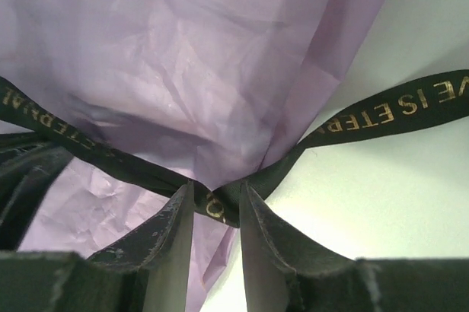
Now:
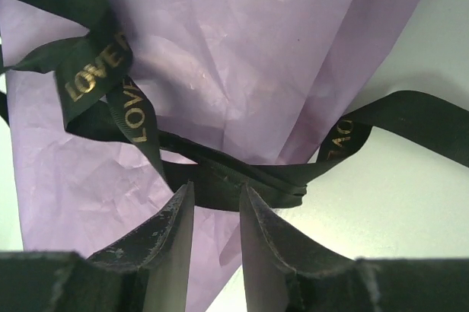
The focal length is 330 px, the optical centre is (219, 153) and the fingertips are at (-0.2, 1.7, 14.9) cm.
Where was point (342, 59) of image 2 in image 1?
[296, 95]
